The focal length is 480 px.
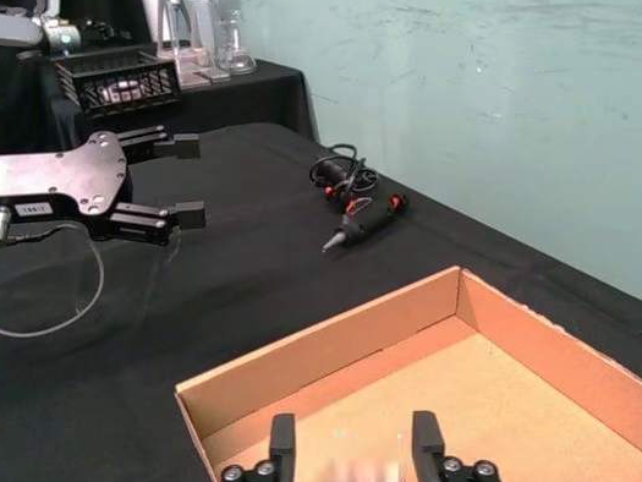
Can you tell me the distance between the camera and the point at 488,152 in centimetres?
80.9

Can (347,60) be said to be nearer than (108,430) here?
No

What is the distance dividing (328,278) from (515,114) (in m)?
0.49

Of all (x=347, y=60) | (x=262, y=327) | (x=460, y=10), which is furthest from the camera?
(x=347, y=60)

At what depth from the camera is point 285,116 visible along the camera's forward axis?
1.28 metres

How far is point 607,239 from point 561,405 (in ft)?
1.56

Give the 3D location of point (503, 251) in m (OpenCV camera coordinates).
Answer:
(0.160, 0.009, 0.424)

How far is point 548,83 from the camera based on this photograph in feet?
2.22

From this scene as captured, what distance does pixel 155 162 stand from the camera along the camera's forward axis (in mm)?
680

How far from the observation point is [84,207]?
1.003 feet

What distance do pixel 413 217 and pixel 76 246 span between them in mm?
340

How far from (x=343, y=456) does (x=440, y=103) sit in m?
0.75

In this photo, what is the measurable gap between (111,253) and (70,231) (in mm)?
81

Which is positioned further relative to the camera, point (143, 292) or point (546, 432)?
point (143, 292)

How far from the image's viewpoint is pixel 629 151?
60.4 cm

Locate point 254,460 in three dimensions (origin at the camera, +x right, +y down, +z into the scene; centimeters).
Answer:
(-3.6, 11.9, 25.4)

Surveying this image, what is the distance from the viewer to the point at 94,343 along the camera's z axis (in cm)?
35.0

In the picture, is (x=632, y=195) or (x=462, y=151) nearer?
(x=632, y=195)

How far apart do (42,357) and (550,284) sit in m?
0.39

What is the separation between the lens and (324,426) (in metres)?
0.27

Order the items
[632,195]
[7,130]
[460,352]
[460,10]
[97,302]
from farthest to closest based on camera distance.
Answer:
[7,130] → [460,10] → [632,195] → [97,302] → [460,352]

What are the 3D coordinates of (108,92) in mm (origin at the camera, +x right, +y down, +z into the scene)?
(-446, -311, 1016)

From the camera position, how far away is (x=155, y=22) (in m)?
2.22
